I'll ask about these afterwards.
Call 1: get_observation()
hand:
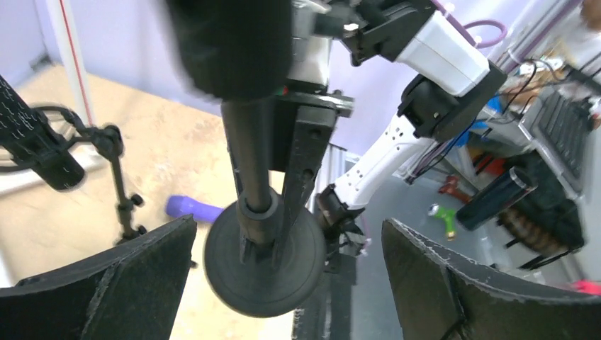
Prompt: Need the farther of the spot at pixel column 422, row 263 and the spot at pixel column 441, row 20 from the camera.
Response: spot at pixel column 441, row 20

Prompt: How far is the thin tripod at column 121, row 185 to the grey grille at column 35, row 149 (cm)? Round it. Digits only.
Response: 10

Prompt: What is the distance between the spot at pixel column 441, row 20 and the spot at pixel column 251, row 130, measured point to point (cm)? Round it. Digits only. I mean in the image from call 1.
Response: 29

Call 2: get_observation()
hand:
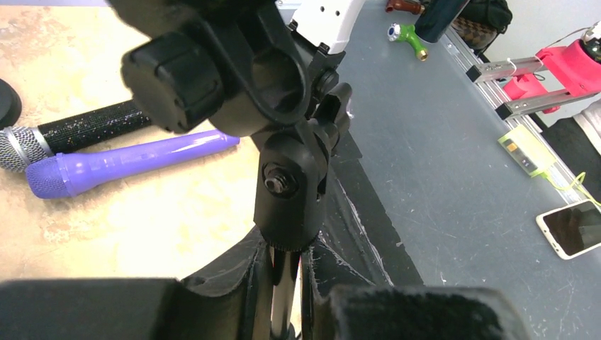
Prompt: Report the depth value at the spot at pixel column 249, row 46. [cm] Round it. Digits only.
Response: 7

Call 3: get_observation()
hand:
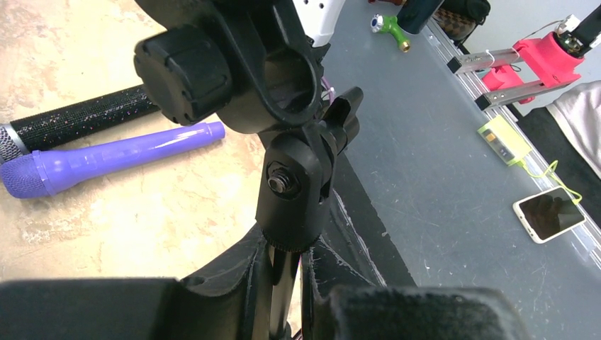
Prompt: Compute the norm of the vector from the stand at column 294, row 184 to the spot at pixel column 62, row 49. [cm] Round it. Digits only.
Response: 51

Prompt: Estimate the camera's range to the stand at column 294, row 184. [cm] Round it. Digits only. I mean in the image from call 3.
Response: 8

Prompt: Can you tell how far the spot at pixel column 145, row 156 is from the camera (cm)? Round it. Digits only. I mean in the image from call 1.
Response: 68

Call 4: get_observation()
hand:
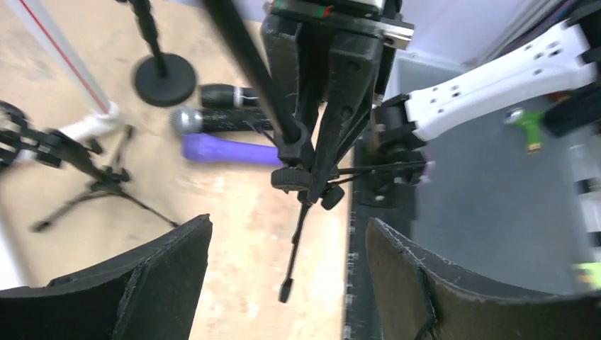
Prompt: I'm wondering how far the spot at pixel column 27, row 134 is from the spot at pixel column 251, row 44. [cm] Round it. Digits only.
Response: 32

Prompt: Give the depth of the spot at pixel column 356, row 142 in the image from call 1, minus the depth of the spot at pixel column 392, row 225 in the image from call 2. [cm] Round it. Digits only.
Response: 45

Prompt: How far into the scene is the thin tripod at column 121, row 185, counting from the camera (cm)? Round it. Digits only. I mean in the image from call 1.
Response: 39

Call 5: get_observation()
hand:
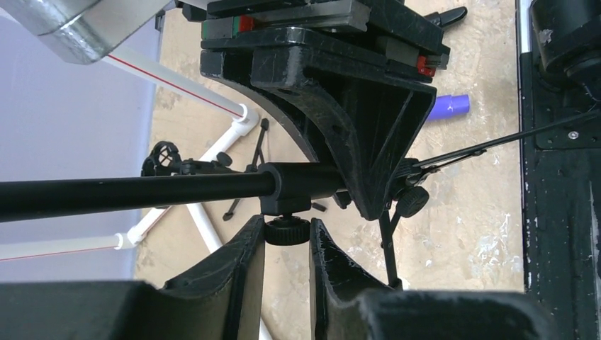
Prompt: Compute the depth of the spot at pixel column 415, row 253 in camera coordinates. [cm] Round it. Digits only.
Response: 42

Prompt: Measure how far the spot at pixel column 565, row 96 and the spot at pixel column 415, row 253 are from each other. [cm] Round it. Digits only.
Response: 27

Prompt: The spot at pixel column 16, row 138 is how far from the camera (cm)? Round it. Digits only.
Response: 50

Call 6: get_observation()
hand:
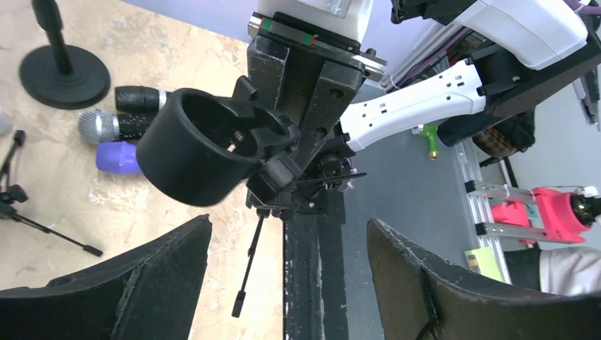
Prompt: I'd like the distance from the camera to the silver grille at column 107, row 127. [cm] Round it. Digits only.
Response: 42

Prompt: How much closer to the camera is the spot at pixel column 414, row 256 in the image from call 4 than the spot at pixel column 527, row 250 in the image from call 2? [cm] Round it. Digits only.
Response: 40

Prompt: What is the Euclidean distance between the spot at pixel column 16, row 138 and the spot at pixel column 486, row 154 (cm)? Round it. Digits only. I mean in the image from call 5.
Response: 73

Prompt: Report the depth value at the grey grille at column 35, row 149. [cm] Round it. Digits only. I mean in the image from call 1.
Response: 31

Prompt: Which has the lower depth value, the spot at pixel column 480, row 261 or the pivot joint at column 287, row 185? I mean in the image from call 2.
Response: pivot joint at column 287, row 185

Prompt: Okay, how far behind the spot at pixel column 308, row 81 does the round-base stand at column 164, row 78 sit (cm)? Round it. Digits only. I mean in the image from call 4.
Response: 35

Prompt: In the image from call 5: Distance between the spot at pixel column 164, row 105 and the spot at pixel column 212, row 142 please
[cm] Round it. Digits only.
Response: 18

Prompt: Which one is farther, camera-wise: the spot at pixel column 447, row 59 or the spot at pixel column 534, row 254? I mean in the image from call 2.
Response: spot at pixel column 447, row 59

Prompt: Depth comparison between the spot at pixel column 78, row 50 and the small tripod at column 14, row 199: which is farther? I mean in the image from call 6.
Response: spot at pixel column 78, row 50

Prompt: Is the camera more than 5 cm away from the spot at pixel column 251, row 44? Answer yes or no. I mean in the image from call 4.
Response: Yes

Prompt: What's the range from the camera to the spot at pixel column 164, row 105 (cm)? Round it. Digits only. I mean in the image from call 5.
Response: 69

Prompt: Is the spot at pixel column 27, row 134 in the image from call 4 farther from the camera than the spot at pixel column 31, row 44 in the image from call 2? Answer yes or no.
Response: No

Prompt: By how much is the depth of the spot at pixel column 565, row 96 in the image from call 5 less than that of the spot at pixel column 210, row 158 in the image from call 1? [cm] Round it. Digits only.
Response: 37

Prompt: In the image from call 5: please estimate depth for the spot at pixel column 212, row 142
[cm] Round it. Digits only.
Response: 61

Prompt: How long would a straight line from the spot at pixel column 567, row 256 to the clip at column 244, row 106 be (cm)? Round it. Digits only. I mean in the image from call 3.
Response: 71

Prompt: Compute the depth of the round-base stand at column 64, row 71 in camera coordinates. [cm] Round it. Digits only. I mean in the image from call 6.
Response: 44

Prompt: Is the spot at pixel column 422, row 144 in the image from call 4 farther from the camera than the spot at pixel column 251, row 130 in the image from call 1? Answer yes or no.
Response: Yes

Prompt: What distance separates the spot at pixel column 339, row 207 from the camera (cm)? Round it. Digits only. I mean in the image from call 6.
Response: 60

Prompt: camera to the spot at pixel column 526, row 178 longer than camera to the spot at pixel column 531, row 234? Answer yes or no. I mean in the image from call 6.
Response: Yes

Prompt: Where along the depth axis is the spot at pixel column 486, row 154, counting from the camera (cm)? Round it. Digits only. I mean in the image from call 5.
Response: 40

